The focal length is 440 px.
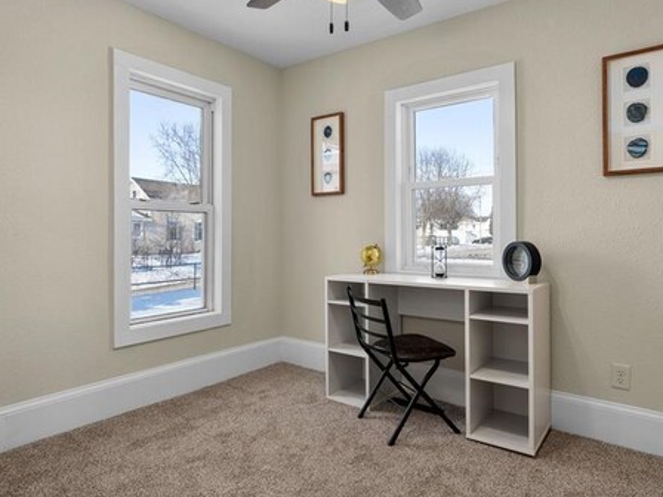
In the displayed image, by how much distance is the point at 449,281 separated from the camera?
2.62 metres

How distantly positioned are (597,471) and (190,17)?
356 centimetres

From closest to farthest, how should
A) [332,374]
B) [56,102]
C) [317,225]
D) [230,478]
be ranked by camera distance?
[230,478] < [56,102] < [332,374] < [317,225]

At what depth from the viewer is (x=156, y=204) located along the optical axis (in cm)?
304

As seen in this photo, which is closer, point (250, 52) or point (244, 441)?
point (244, 441)

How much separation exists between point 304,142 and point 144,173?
1376 millimetres

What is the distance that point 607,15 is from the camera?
2.40m

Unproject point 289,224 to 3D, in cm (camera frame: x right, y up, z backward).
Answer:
(-38, 22, -393)

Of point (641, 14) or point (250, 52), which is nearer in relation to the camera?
point (641, 14)

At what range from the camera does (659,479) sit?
2014mm

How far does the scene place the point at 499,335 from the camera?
275 cm

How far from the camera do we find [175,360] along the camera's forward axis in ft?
10.2

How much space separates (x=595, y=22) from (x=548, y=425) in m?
2.29

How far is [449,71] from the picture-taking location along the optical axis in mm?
2969

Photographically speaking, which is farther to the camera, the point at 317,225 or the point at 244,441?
the point at 317,225

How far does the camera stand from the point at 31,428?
2364 mm

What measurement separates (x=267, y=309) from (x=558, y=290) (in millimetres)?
2298

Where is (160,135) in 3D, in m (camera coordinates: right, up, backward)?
(-1.22, 0.81, -3.14)

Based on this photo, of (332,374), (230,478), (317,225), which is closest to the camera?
(230,478)

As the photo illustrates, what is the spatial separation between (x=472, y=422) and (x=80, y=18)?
325cm

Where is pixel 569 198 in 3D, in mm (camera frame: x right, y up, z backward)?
(1379, 288, -2534)

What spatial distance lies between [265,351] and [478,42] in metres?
2.85

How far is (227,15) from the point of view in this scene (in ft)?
9.67
